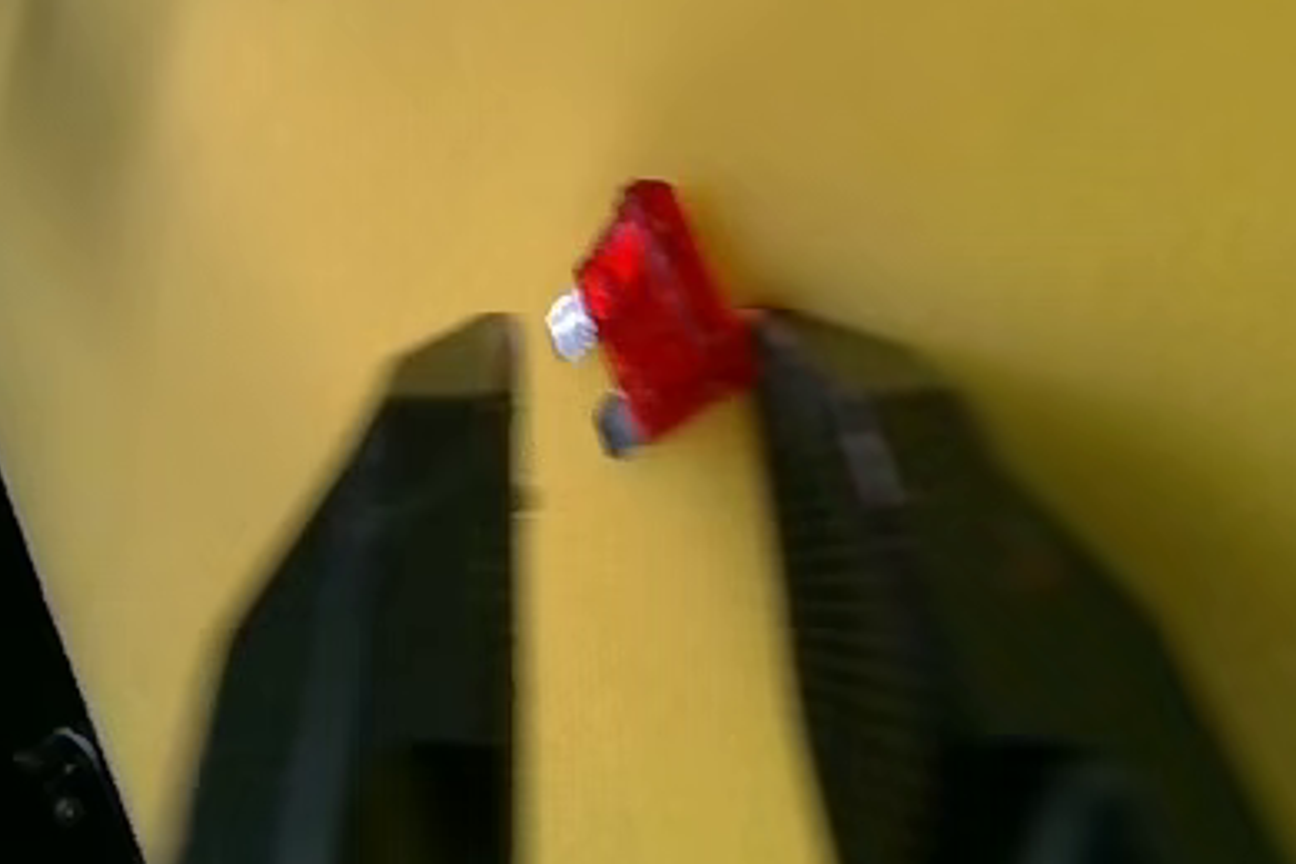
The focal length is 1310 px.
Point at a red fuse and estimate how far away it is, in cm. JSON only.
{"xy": [652, 317], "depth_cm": 10.3}
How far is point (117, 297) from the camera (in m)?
0.205
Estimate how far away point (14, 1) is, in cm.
25.0
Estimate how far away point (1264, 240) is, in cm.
7.2
